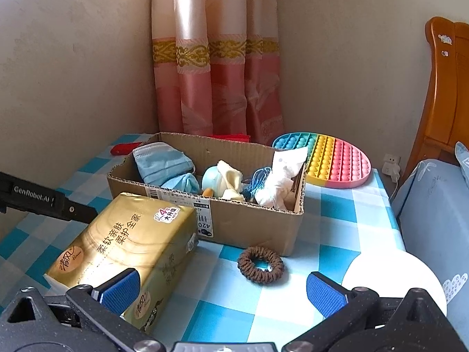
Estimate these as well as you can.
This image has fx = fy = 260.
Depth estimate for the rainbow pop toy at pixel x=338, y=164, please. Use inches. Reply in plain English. The distance from the camera to the rainbow pop toy at pixel x=338, y=164 is 17.1 inches.
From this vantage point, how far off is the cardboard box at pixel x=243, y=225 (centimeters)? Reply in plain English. Measured from the camera, the cardboard box at pixel x=243, y=225 is 26.7 centimeters away.
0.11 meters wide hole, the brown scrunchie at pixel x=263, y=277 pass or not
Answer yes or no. Yes
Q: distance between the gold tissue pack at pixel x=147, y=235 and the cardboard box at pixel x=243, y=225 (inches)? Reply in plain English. The distance separating the gold tissue pack at pixel x=147, y=235 and the cardboard box at pixel x=243, y=225 is roughly 3.9 inches.
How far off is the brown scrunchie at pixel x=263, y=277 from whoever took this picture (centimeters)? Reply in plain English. The distance between the lens and the brown scrunchie at pixel x=263, y=277 is 24.8 centimeters.
